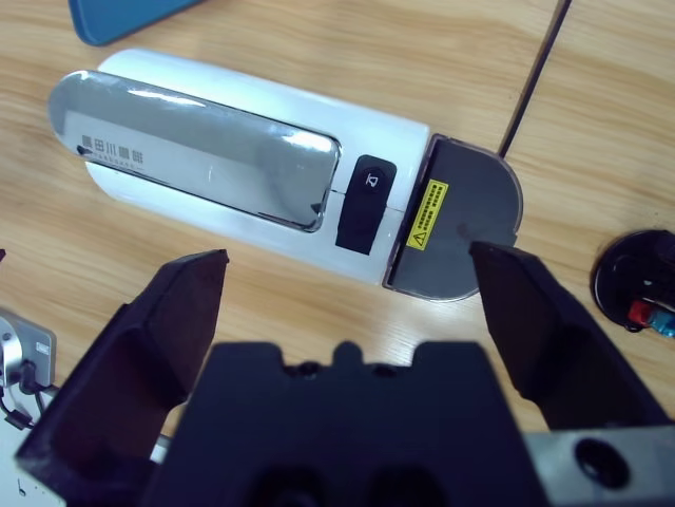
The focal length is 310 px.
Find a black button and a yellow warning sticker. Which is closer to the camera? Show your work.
Black button: pixel (366, 195), depth ~ 15.5 cm
Yellow warning sticker: pixel (437, 189), depth ~ 20.2 cm
Comparison: 15.5 < 20.2
Answer: black button
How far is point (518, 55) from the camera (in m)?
0.325
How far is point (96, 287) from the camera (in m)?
0.457
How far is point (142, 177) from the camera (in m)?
0.179
